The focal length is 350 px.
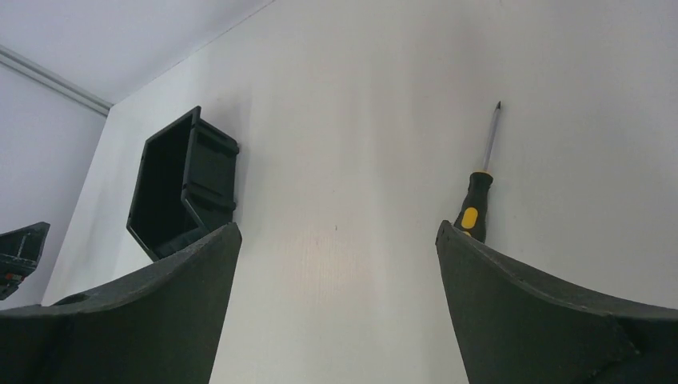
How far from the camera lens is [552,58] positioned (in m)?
0.28

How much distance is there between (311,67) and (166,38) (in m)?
0.44

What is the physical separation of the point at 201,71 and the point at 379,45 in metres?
0.38

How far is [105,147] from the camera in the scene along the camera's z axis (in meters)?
0.79

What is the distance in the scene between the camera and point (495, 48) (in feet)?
1.03

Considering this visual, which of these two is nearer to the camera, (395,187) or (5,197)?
(395,187)

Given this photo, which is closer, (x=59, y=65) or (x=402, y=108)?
(x=402, y=108)

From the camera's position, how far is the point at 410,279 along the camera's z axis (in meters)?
0.28

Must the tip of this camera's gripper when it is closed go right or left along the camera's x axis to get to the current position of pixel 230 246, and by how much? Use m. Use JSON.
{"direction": "left", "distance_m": 0.043}

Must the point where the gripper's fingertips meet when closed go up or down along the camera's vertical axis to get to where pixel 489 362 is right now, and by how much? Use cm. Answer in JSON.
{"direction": "down", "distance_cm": 3.2}

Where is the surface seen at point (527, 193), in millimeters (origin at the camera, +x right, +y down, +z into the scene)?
(139, 1, 257)

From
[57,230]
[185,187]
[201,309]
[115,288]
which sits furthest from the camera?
[57,230]

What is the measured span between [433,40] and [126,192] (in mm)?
591

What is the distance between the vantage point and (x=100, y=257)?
595 millimetres

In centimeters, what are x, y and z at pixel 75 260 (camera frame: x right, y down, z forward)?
(-51.0, 13.0, 65.2)

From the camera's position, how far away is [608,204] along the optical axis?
0.747 feet

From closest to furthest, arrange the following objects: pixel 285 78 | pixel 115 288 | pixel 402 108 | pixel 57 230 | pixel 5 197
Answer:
1. pixel 115 288
2. pixel 402 108
3. pixel 285 78
4. pixel 5 197
5. pixel 57 230

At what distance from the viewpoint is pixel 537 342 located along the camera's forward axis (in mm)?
74

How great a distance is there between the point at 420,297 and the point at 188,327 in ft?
0.69

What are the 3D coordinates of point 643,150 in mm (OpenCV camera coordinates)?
(201, -28, 227)

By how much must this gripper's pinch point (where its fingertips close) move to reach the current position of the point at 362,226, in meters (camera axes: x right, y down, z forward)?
(0.021, 0.016, 0.174)

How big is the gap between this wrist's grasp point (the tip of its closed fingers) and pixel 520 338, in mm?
83

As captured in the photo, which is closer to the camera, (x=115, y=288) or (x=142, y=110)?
(x=115, y=288)

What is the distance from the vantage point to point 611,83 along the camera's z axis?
252 mm

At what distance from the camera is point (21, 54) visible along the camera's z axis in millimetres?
754

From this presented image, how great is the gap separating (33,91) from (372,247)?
0.93 meters

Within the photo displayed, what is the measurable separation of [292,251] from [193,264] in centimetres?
26.0
